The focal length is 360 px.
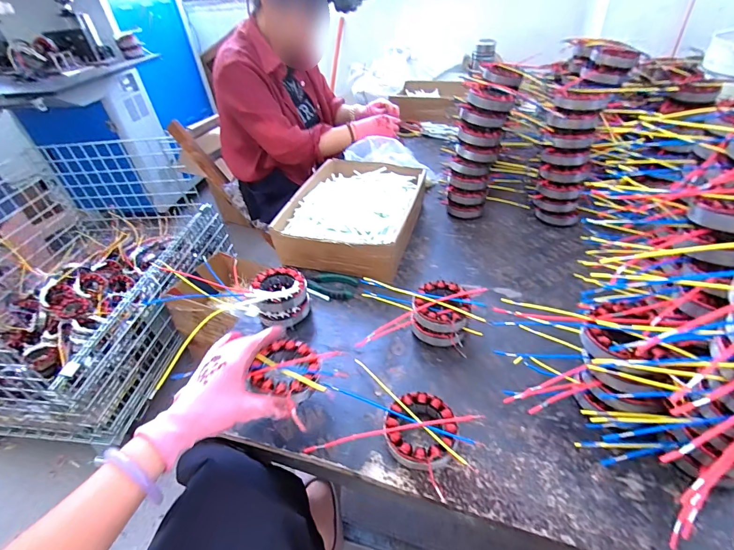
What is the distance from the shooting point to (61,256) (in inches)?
53.45

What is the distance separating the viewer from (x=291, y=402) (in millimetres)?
412

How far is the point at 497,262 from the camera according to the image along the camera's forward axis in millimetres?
695

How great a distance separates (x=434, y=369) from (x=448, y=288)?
0.125 metres

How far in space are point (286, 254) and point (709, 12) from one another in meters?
1.598

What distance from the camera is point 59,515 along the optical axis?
29.1cm

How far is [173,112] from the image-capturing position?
185.7 cm

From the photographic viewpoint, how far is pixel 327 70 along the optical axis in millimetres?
1872

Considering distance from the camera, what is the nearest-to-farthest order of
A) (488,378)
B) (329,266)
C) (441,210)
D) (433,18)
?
(488,378) < (329,266) < (441,210) < (433,18)

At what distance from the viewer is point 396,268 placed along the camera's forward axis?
684 mm

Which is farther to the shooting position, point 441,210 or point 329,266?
point 441,210

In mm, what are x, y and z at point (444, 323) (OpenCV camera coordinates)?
(110, 68, 514)

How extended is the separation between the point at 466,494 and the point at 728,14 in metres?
1.668

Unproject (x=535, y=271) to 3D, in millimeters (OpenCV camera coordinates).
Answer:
(309, -6, 665)

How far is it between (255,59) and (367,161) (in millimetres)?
382

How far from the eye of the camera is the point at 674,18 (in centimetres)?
115.4

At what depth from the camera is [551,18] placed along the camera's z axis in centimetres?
158.4

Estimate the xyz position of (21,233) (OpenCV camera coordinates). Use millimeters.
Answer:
(-1198, -144, 1256)

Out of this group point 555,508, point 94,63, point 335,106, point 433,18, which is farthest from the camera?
point 433,18

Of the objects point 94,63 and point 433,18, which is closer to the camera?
point 94,63

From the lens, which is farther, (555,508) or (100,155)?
(100,155)

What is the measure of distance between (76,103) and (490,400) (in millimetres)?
1719

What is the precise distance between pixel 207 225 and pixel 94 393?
0.641 metres
